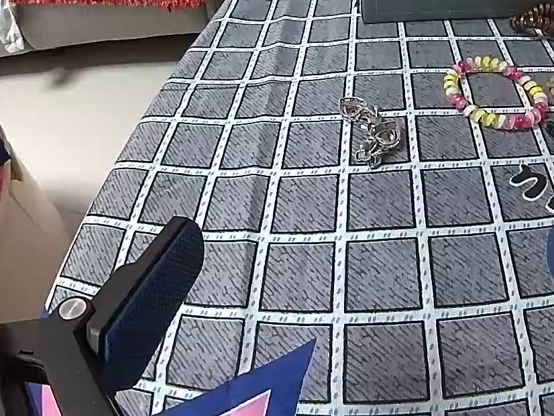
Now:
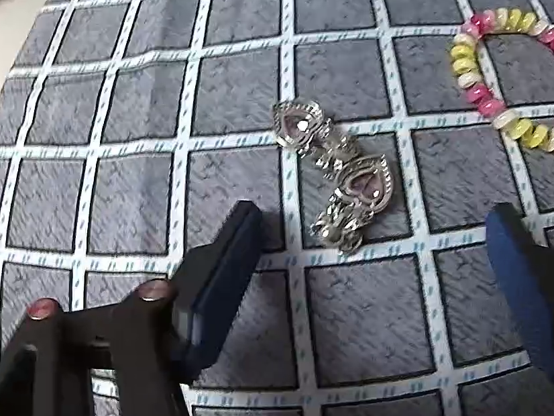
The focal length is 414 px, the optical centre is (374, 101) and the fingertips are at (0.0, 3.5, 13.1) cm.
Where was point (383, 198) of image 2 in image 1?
[395, 142]
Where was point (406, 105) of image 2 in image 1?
[414, 104]
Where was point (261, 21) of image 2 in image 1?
[336, 65]
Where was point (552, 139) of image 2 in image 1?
[498, 121]
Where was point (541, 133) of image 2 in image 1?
[491, 118]
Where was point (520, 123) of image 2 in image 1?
[478, 112]
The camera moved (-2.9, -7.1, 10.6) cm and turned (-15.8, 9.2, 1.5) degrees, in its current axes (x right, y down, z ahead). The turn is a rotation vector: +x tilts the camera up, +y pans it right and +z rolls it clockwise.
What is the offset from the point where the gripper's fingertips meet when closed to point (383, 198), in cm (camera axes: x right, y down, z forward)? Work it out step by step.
In image 1: (395, 142)
Lens distortion: small
Corrected for the turn = (395, 142) rotated by (15.8, -9.2, -1.5) degrees = (327, 27)
Shift in y = 27 - 198 = -171 px
Pixels from centre = 27 - 101 = -74 px
Depth = (focal length * move down - pixels from centre * move ahead) / shift = (414 * (-7.1) - (-74) * 10.6) / (-171) = (-2939.4 - (-784.4)) / (-171) = -2155 / (-171) = 12.6 cm
Right of the camera = (x - centre x) * depth / focal length = (383 - 374) * 12.6 / 414 = 0.3 cm
Down from the camera = (y - centre y) * depth / focal length = (198 - 101) * 12.6 / 414 = 3.0 cm
Offset = (right, down, depth) - fingertips = (0.3, 3.0, 12.6) - (0.0, 3.5, 13.1) = (0.3, -0.5, -0.5) cm
Is that point where the fingertips would close? yes
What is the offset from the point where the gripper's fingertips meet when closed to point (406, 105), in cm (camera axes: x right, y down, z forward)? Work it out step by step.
In image 1: (414, 104)
Lens distortion: small
Corrected for the turn = (414, 104) rotated by (15.8, -9.2, -1.5) degrees = (346, -13)
Shift in y = -13 - 105 = -118 px
Pixels from centre = -13 - 101 = -114 px
Depth = (focal length * move down - pixels from centre * move ahead) / shift = (414 * (-7.1) - (-114) * 10.6) / (-118) = (-2939.4 - (-1208.4)) / (-118) = -1731 / (-118) = 14.7 cm
Right of the camera = (x - centre x) * depth / focal length = (406 - 374) * 14.7 / 414 = 1.1 cm
Down from the camera = (y - centre y) * depth / focal length = (105 - 101) * 14.7 / 414 = 0.1 cm
Offset = (right, down, depth) - fingertips = (1.1, 0.1, 14.7) - (0.0, 3.5, 13.1) = (1.1, -3.4, 1.6) cm
Is that point where the fingertips would close? no
